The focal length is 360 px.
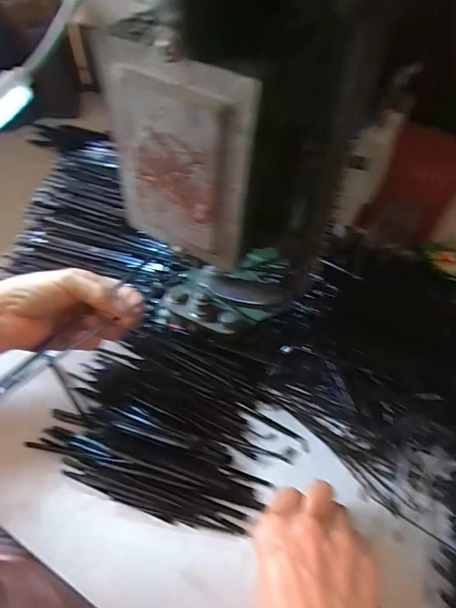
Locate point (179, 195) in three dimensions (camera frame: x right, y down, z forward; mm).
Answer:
(-29, -64, 212)

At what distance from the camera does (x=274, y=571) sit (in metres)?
0.204

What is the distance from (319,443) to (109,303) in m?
0.224

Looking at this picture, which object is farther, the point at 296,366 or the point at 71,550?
the point at 296,366

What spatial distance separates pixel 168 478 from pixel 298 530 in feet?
0.383

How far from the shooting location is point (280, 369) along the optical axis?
0.356 metres

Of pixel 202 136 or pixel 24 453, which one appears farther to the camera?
pixel 24 453

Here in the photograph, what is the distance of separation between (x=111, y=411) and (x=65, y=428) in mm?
41

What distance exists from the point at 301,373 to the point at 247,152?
0.236 meters

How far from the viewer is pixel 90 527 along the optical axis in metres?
0.273

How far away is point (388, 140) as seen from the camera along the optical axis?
1.049 ft

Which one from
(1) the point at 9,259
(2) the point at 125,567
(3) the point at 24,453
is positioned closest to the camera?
(2) the point at 125,567

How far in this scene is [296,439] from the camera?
1.071 feet

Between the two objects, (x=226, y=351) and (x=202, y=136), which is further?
(x=226, y=351)

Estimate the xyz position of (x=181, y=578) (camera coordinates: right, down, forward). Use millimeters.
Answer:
(-34, 198, 260)

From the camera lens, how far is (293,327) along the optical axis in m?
0.366

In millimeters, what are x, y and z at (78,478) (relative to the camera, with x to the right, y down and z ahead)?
(-122, 142, 292)

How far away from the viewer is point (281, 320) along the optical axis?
368 millimetres

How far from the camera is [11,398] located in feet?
1.098

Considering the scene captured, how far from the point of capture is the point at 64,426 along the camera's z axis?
0.318 meters

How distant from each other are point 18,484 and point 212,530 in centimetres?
16.0

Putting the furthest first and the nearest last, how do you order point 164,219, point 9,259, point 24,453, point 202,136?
1. point 9,259
2. point 24,453
3. point 164,219
4. point 202,136

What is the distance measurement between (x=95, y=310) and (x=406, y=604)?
1.048ft
